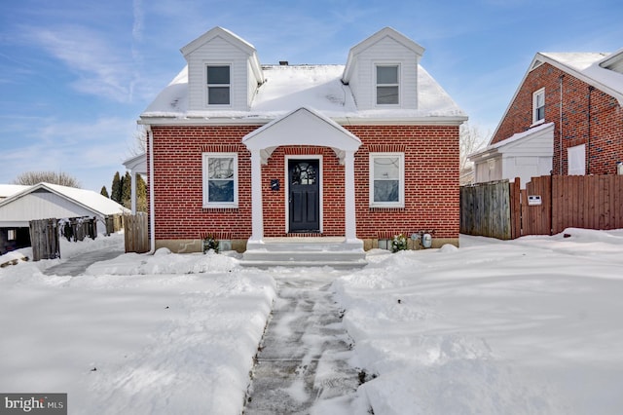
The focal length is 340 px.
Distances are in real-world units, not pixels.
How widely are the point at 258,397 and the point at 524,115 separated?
18.9 metres

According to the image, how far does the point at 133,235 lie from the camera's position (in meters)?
9.86

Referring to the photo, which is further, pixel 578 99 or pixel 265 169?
pixel 578 99

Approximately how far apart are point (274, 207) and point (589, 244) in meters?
8.17

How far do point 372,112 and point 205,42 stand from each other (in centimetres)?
530

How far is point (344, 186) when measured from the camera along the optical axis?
32.7 ft

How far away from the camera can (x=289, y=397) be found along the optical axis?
110 inches

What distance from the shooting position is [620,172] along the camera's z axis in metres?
11.0

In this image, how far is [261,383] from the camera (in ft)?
9.90

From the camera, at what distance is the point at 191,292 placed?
5.27 metres

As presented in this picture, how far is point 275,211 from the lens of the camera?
10000mm

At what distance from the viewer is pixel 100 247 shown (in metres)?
13.1

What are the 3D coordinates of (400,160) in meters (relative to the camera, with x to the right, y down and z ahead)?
(2.60, -1.38, 9.84)

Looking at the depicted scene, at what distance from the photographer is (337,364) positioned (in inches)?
131

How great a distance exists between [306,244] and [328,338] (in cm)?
474

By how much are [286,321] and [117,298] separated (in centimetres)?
247

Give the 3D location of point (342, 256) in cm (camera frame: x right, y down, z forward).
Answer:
(74, 118, 809)

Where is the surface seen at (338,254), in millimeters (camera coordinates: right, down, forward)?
(644, 1136, 8102)

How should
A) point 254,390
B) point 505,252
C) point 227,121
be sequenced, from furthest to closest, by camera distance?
point 227,121
point 505,252
point 254,390

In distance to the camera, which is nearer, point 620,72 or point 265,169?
point 265,169

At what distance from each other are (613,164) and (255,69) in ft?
41.0

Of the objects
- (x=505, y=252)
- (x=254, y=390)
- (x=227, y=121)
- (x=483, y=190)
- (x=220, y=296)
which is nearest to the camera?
(x=254, y=390)

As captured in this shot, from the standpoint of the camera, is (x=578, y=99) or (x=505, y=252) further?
(x=578, y=99)
